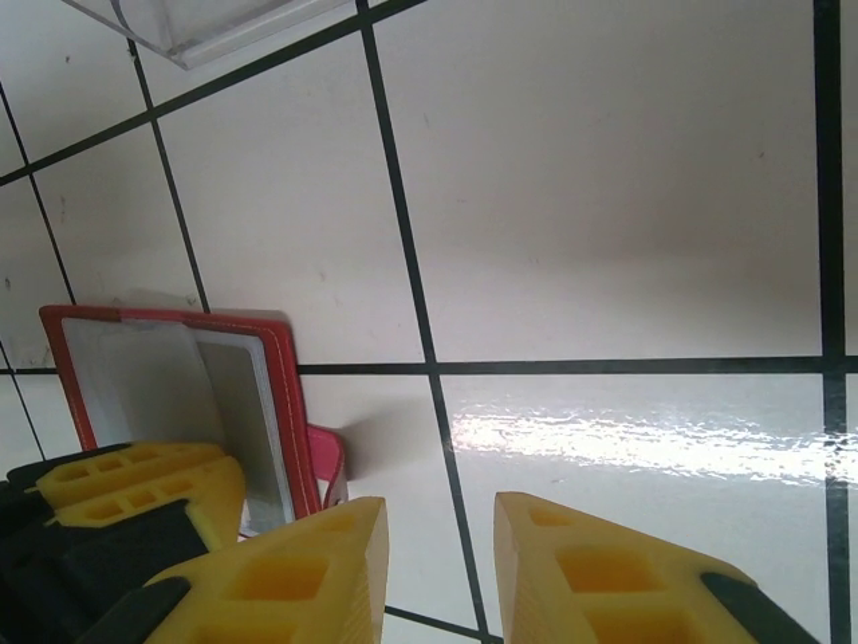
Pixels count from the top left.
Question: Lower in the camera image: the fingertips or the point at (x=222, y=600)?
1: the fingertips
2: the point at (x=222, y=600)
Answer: 2

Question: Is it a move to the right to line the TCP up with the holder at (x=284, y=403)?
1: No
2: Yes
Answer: 1

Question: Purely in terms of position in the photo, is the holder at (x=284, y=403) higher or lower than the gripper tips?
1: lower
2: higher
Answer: 2

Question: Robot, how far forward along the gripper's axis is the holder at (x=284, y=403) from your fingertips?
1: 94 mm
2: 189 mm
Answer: 1

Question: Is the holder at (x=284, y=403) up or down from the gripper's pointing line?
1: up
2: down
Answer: 2

